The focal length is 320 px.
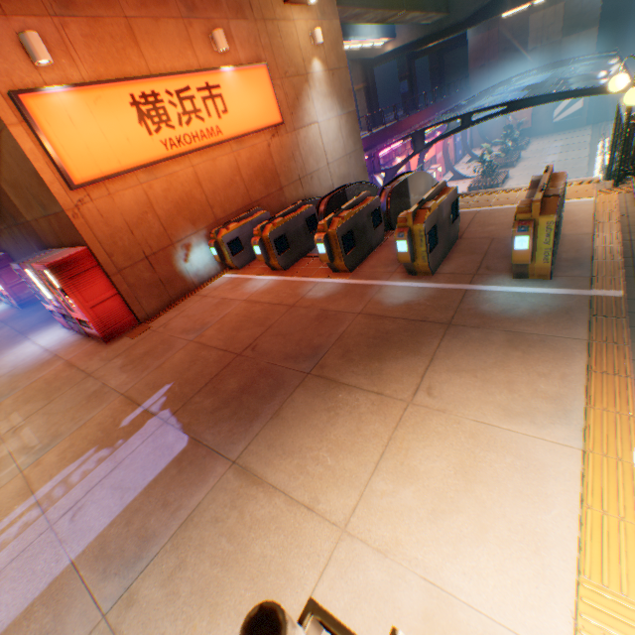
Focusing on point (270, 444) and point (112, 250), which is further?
point (112, 250)

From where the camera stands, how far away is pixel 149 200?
757cm

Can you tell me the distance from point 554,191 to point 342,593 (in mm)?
5343

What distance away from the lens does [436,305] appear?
5008 millimetres

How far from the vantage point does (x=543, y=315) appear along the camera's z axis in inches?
164

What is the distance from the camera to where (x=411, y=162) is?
92.6 ft

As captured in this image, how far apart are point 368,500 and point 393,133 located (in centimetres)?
2875

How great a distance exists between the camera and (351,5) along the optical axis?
18438mm

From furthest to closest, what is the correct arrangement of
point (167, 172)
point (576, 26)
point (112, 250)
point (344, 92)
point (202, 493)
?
point (576, 26) > point (344, 92) > point (167, 172) > point (112, 250) > point (202, 493)

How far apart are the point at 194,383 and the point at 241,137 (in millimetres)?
7484

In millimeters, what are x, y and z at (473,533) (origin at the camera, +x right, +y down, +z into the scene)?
(1189, 1642, 2416)

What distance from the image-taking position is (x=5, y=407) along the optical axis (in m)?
6.18

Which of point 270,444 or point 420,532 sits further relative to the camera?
point 270,444

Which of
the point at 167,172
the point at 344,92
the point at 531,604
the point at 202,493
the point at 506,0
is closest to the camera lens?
the point at 531,604

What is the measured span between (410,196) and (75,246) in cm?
839

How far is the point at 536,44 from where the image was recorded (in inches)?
1385

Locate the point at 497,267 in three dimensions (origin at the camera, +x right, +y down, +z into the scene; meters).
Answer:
(3.08, -0.86, 5.42)

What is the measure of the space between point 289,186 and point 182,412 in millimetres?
8959

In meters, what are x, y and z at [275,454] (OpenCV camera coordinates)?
(-0.47, 1.52, 3.51)

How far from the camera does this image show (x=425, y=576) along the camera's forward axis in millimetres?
2283

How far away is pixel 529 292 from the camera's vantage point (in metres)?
4.63

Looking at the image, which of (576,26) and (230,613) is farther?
(576,26)

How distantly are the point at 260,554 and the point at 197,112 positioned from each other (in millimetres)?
9353
